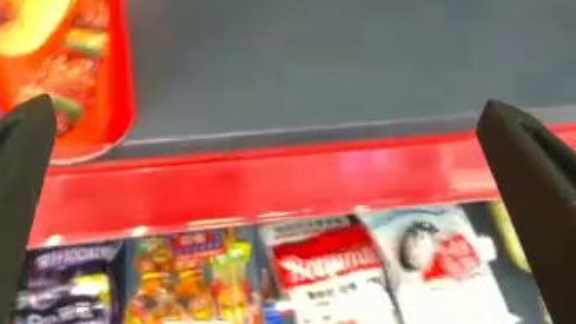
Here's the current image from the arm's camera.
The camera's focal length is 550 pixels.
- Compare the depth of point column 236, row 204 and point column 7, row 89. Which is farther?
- Farther: point column 236, row 204
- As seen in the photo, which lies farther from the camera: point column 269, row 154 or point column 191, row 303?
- The more distant is point column 191, row 303.
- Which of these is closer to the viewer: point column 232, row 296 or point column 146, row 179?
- It looks like point column 146, row 179 is nearer.
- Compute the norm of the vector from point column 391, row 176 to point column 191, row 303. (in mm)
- Roughly 380 millimeters.
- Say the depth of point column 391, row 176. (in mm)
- It's 287 millimeters away.
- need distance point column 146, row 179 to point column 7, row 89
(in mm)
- The distance is about 73 millimeters.
